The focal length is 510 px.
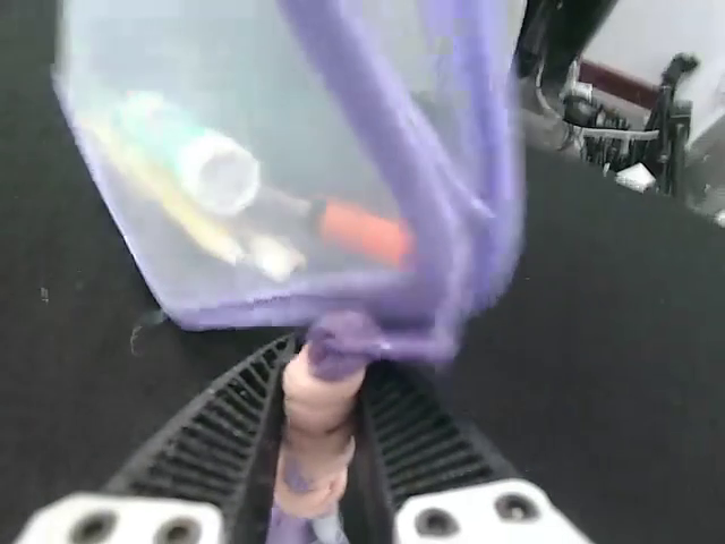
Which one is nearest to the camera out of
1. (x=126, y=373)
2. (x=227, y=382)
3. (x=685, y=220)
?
(x=227, y=382)

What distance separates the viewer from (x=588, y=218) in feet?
1.01

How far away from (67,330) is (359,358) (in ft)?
0.60

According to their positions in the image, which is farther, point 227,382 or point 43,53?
point 43,53

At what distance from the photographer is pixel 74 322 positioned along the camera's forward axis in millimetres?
239

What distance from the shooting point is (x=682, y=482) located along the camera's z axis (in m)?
0.24

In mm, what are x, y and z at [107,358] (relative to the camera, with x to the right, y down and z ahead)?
(-112, 41, 233)

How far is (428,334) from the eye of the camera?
0.12 m

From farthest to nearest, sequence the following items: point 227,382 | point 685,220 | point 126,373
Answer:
point 685,220 > point 126,373 > point 227,382

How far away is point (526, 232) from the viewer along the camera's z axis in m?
0.30

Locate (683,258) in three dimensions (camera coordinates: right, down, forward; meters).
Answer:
(0.191, -0.005, 0.301)

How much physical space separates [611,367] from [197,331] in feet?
0.67

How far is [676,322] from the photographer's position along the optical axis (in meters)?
0.28

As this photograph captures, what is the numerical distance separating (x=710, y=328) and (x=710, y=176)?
90.2cm

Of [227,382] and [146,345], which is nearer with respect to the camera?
[227,382]

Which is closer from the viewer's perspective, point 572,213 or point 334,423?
point 334,423

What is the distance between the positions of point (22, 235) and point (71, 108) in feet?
0.28

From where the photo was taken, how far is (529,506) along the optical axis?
79 millimetres

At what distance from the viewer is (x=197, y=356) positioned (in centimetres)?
23.8

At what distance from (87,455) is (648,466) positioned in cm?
24.8

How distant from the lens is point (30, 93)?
301mm

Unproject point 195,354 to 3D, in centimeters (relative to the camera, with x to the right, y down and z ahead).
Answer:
(-7.4, 4.0, 23.8)

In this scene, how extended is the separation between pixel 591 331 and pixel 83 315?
253mm
